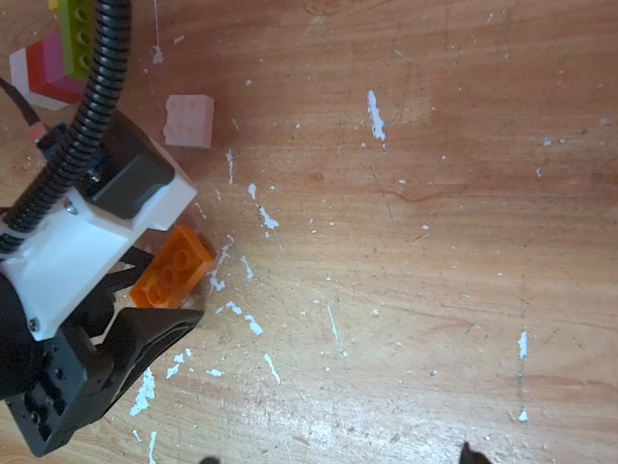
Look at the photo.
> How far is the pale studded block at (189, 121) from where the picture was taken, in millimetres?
Approx. 289 millimetres.
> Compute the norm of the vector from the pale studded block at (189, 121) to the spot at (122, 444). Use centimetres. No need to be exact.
Approx. 23 centimetres.
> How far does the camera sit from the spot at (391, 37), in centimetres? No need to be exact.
Approx. 23 centimetres.
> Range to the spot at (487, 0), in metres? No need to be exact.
Approx. 0.21 metres.
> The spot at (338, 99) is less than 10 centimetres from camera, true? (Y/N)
N.
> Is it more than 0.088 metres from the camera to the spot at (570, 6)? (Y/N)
Y.
